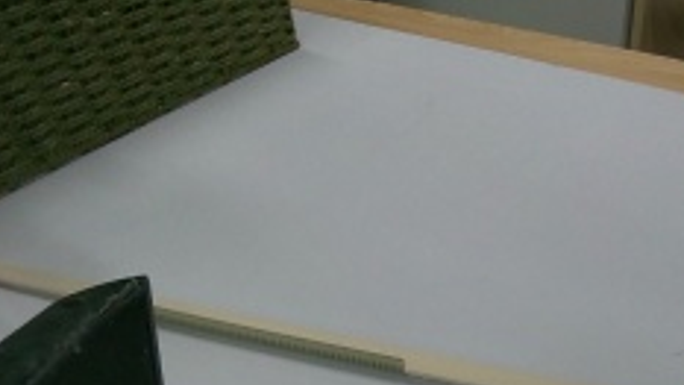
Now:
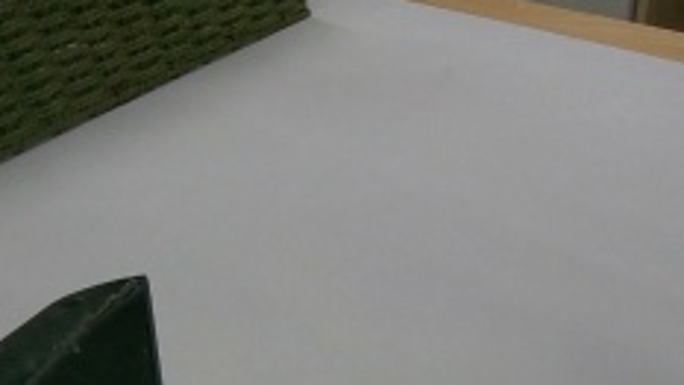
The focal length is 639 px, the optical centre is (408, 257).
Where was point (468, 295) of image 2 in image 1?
[444, 327]
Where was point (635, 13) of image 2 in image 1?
[630, 33]
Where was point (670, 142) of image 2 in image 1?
[648, 170]
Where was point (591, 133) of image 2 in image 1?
[570, 162]
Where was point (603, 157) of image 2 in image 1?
[581, 185]
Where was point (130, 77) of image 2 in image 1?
[122, 113]
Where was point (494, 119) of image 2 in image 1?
[476, 148]
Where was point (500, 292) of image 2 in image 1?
[476, 324]
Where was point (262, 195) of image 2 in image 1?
[248, 229]
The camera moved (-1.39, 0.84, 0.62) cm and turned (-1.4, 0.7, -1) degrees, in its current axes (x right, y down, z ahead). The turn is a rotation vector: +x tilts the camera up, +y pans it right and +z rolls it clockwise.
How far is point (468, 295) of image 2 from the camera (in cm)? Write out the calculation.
Same point in image 1: (444, 327)
Lens distortion: small
Corrected for the turn = (444, 327) rotated by (1.4, -0.7, 1) degrees = (435, 312)
Shift in x = 435 - 468 = -33 px
Pixels from centre = 435 - 408 = 27 px
Depth = (focal length * move right - pixels from centre * move ahead) / shift = (639 * (-1.39) - 27 * 0.62) / (-33) = (-888.21 - 16.74) / (-33) = -904.95 / (-33) = 27.4 cm
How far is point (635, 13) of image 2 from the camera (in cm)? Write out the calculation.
Same point in image 1: (630, 33)
Lens distortion: small
Corrected for the turn = (630, 33) rotated by (1.4, -0.7, 1) degrees = (627, 20)
Shift in x = 627 - 635 = -8 px, too small to triangulate
Depth by eye ~ 143.6 cm
